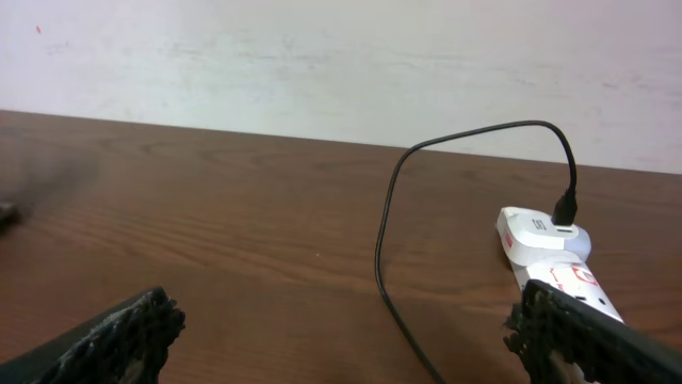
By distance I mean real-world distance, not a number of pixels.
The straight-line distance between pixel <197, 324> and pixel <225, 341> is 3.2 centimetres.
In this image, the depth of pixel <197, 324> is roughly 28.7 centimetres.
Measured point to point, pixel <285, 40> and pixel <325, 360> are 48.2 centimetres apart.
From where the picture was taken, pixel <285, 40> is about 55.9 centimetres away.
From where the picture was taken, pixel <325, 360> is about 26.1 centimetres away.
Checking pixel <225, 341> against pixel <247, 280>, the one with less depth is pixel <225, 341>.
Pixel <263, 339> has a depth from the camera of 27.5 centimetres.
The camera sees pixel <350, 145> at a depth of 60.6 centimetres.
